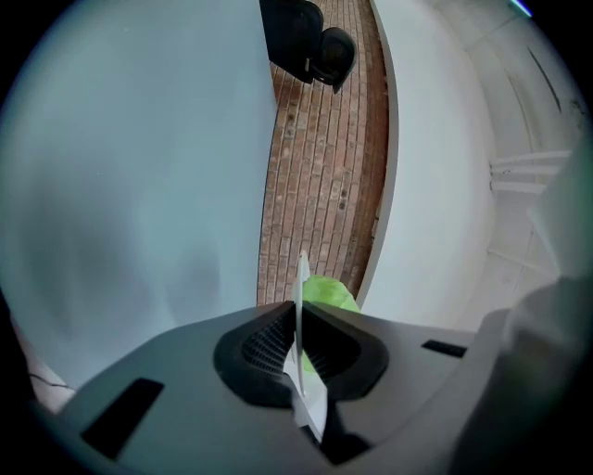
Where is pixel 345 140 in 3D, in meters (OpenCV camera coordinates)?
(0.271, -0.529, 0.669)

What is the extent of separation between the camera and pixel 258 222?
0.694 meters

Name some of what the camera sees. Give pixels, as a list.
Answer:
- cabbage [327, 289]

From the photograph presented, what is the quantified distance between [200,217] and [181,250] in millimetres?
71

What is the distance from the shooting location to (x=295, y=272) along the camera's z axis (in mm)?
823

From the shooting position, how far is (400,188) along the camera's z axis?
0.607 metres

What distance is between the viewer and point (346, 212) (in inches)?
29.86

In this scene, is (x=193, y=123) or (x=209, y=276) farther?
(x=209, y=276)

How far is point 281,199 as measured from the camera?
2.385 ft

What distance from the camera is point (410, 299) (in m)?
0.772

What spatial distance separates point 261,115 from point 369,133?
627 mm

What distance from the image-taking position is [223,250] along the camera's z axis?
0.336 metres

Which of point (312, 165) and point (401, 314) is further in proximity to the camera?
point (401, 314)

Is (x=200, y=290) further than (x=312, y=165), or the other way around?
(x=312, y=165)

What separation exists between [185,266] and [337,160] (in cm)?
79.5

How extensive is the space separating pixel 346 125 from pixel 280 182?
51.0cm

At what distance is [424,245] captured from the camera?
0.680 m

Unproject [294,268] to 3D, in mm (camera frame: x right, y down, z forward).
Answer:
(-14, 199, 818)
